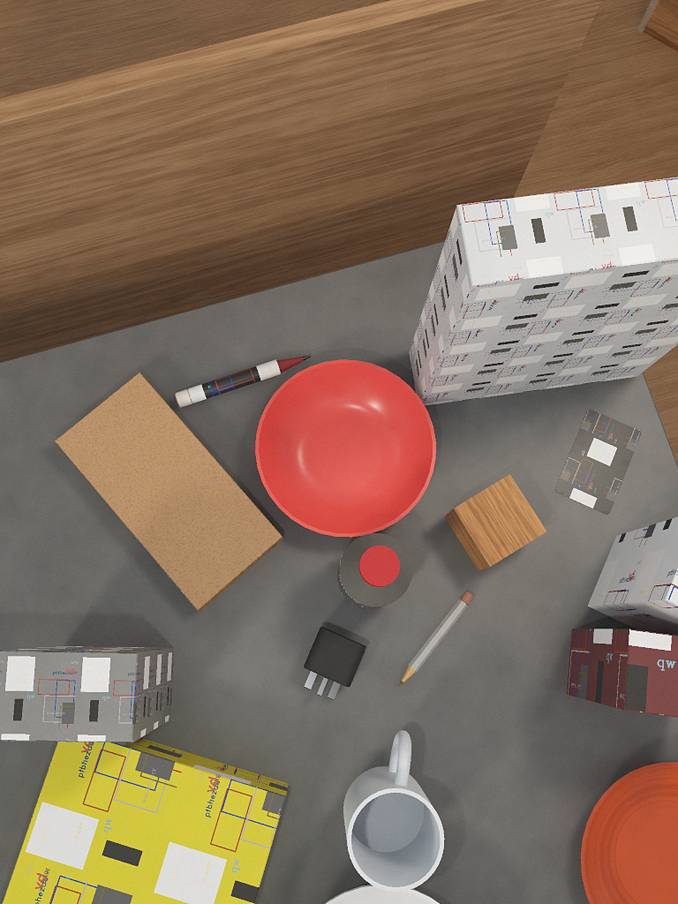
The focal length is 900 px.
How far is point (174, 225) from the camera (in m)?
0.912
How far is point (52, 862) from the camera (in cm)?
70.2
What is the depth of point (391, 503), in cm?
80.3
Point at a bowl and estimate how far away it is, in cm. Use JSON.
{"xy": [345, 448], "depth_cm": 82.7}
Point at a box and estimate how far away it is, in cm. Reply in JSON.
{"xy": [84, 693], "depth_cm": 62.7}
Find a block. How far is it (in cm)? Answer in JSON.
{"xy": [494, 523], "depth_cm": 76.3}
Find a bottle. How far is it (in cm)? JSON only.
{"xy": [374, 571], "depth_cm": 66.8}
